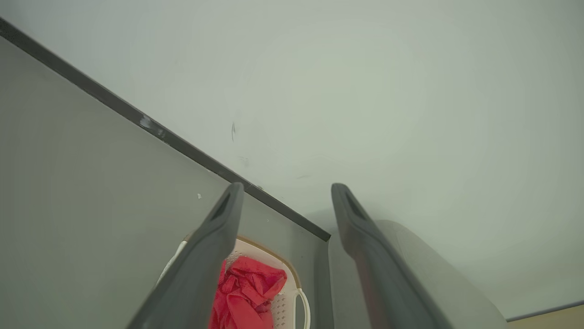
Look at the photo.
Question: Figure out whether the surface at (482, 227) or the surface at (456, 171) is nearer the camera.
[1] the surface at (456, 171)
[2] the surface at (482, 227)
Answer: [1]

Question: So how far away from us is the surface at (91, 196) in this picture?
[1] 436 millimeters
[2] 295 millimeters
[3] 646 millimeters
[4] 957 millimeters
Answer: [1]

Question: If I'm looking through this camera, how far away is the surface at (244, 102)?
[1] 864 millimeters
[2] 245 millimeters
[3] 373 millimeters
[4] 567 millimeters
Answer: [4]

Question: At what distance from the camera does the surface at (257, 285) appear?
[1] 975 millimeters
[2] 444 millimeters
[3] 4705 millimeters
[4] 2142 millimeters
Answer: [2]

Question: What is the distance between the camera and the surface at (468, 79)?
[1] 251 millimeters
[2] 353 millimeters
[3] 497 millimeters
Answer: [3]

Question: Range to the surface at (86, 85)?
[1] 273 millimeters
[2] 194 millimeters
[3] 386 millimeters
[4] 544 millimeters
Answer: [4]

